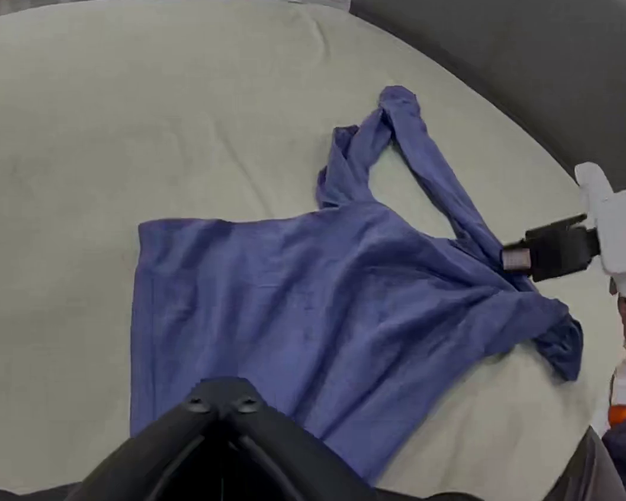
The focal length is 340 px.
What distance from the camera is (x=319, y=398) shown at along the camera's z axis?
0.239 metres

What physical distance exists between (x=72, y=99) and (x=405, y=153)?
1.619 ft

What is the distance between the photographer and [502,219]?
0.481 metres

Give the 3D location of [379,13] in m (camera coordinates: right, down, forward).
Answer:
(0.321, -0.908, 1.123)

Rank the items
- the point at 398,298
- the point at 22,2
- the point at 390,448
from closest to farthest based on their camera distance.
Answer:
the point at 390,448 → the point at 398,298 → the point at 22,2

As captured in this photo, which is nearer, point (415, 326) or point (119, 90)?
point (415, 326)

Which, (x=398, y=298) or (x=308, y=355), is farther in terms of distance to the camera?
(x=398, y=298)

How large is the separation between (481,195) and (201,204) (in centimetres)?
42.3

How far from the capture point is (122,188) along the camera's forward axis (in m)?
0.296

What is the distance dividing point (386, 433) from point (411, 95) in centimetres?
61.6

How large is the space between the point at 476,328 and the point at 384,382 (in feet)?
0.400

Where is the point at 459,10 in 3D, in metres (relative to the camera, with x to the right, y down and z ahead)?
(0.527, -0.732, 0.859)

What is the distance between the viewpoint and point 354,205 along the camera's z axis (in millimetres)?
367

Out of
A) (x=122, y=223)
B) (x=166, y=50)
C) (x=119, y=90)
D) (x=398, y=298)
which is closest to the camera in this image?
(x=122, y=223)

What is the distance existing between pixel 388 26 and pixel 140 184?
1225 millimetres

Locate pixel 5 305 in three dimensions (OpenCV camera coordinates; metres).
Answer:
(-0.237, 0.049, 0.186)

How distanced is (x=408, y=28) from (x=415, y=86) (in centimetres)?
51.6

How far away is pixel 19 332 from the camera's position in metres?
0.180

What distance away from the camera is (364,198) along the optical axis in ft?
1.260

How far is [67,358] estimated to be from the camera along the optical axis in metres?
0.187

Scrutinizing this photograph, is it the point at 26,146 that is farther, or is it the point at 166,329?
the point at 26,146

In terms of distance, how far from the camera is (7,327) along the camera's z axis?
0.584ft

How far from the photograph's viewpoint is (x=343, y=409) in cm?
23.6
